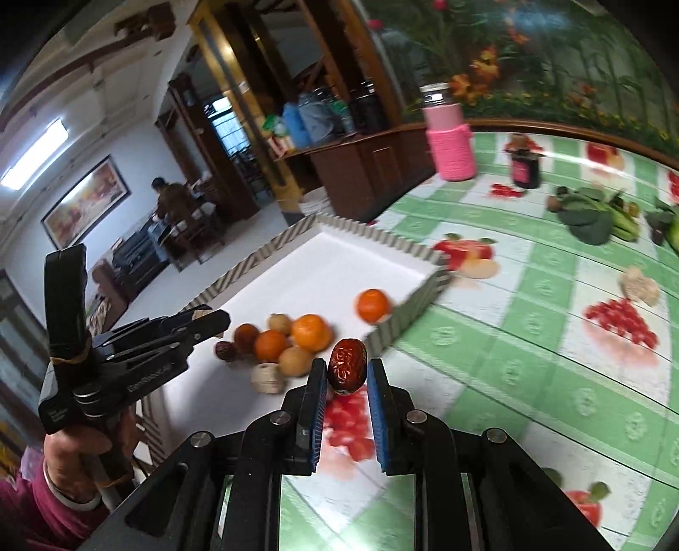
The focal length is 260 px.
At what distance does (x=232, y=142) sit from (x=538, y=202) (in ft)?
16.30

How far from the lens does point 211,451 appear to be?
6.1 centimetres

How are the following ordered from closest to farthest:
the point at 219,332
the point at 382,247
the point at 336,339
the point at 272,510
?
the point at 272,510
the point at 219,332
the point at 336,339
the point at 382,247

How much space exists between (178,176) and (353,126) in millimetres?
4107

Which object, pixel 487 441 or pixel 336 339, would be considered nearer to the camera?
pixel 487 441

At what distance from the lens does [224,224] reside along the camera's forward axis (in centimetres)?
362.2

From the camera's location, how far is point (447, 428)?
71mm

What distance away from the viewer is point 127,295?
3.24m

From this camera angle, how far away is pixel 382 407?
0.09m

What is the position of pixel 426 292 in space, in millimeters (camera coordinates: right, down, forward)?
(75, -8, 223)

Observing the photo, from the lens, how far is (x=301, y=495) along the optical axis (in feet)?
0.50

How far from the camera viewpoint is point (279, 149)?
5.588ft

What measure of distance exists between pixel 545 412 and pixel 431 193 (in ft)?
1.26

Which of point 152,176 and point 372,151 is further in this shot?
point 152,176

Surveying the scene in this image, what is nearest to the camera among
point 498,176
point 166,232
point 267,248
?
point 267,248

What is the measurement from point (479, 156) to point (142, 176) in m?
5.15

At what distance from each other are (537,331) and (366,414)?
0.517 ft

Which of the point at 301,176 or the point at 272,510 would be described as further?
the point at 301,176

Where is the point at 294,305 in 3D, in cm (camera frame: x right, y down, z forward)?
(-5.4, 0.4, 29.4)

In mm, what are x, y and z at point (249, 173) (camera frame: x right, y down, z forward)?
(-1503, -2090, 3733)

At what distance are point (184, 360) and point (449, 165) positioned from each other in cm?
48.1

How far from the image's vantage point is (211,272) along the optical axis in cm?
253.8

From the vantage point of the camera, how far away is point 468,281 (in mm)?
242
